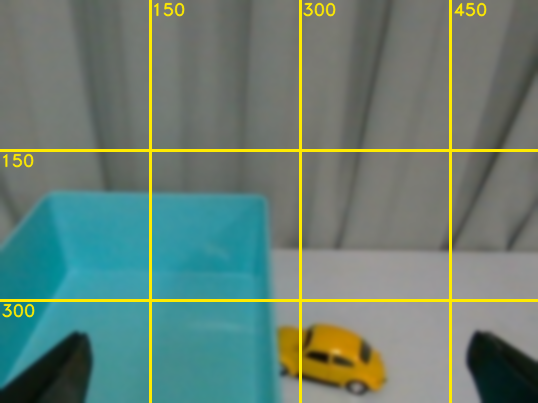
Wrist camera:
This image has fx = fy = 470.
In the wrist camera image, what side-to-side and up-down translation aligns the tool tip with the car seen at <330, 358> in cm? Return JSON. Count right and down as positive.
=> {"right_cm": 7.6, "down_cm": 21.9}
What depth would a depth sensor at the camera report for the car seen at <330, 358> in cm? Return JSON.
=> {"estimate_cm": 39.8}
